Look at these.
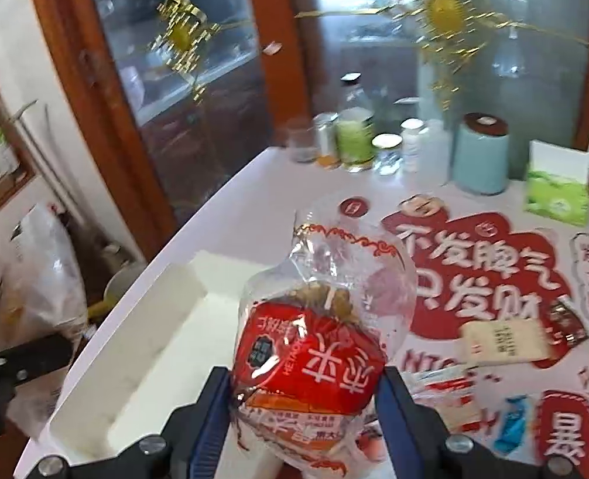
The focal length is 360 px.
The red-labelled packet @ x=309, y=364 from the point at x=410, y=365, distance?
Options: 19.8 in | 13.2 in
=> 13.2 in
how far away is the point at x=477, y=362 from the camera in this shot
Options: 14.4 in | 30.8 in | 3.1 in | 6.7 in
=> 14.4 in
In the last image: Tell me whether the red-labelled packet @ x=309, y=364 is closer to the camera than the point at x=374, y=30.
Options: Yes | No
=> Yes
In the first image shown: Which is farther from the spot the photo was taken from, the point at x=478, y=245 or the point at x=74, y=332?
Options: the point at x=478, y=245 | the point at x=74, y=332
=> the point at x=478, y=245
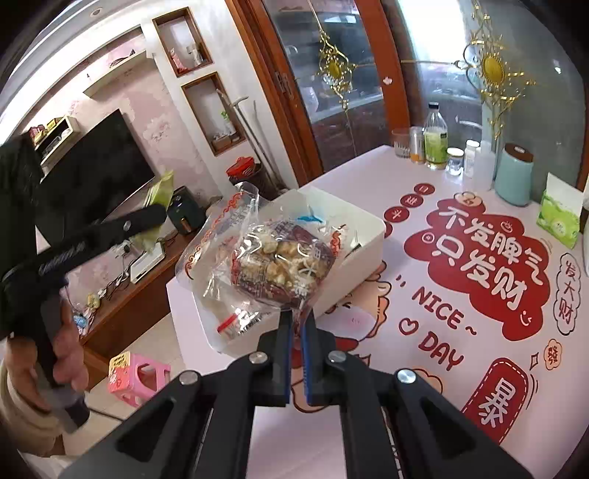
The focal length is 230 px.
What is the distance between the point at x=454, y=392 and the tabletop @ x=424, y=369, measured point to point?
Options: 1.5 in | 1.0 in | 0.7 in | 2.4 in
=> 2.4 in
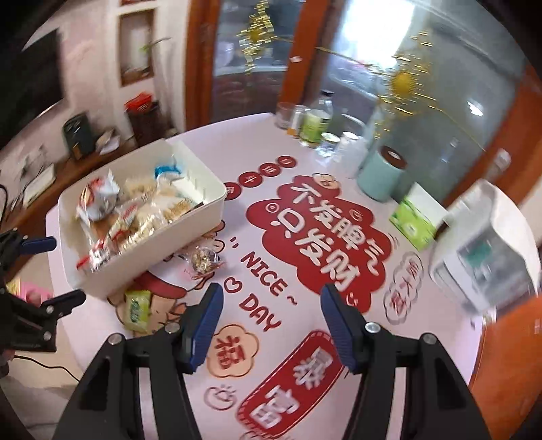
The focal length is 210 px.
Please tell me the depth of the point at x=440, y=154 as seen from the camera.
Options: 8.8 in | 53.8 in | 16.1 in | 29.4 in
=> 16.1 in
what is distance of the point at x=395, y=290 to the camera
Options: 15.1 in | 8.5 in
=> 15.1 in
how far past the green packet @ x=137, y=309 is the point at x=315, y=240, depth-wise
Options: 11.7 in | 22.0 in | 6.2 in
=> 6.2 in
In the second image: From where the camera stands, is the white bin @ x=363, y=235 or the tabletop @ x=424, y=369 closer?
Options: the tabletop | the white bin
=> the tabletop
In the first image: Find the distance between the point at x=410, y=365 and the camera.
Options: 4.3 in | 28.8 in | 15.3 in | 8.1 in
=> 15.3 in
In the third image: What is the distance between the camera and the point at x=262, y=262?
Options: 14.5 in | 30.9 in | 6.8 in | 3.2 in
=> 14.5 in
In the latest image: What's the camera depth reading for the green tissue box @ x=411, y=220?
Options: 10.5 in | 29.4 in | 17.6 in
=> 17.6 in
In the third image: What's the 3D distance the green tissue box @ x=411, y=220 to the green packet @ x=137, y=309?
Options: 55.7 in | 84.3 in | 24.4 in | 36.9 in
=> 24.4 in
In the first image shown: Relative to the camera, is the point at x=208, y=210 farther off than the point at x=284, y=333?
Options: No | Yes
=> Yes
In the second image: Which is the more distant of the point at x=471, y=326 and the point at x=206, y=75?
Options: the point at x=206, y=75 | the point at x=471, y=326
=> the point at x=206, y=75
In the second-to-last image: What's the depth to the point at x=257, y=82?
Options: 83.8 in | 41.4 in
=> 41.4 in
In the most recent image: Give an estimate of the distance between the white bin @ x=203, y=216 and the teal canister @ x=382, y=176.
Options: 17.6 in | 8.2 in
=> 17.6 in
